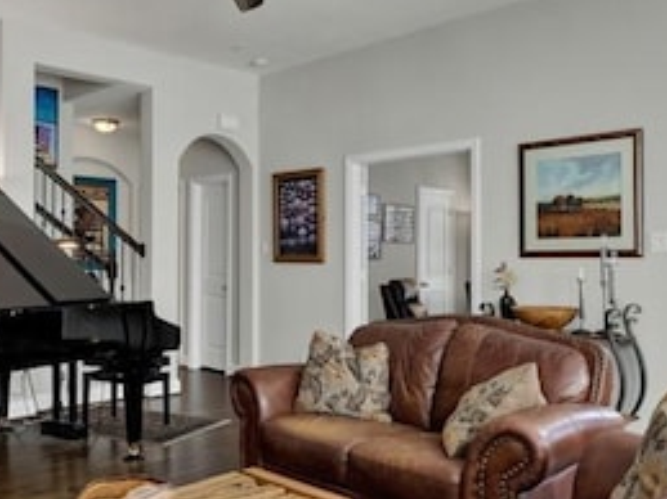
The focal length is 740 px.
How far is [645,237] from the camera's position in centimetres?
445

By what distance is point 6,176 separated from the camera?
5404mm

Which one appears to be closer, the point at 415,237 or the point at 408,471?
the point at 408,471

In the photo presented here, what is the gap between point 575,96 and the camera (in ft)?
15.7

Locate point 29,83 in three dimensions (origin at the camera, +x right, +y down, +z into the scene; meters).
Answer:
(-2.24, -1.22, 5.48)

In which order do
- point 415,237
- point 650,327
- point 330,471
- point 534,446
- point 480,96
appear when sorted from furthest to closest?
point 415,237, point 480,96, point 650,327, point 330,471, point 534,446

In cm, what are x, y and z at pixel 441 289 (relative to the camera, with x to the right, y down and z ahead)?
(119, 44, 818)

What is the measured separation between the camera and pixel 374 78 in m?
6.06

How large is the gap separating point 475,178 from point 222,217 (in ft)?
11.1

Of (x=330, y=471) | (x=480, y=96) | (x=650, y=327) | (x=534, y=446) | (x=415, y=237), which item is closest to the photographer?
(x=534, y=446)

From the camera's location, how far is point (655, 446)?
201 cm

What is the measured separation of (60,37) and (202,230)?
2901mm

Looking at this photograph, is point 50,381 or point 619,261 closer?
point 619,261

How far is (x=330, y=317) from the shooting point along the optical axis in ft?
20.7

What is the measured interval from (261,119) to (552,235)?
10.6ft

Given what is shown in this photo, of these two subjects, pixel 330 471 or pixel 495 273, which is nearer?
pixel 330 471

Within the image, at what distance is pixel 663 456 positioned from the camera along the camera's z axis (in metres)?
1.96

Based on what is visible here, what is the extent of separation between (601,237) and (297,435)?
2.47 meters

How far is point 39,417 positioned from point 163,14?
3059mm

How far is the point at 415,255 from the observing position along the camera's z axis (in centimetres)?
799

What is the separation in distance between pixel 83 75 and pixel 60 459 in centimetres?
301

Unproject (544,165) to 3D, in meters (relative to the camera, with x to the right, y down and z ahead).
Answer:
(1.40, -0.55, 4.93)

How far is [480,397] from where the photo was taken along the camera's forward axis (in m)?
2.92
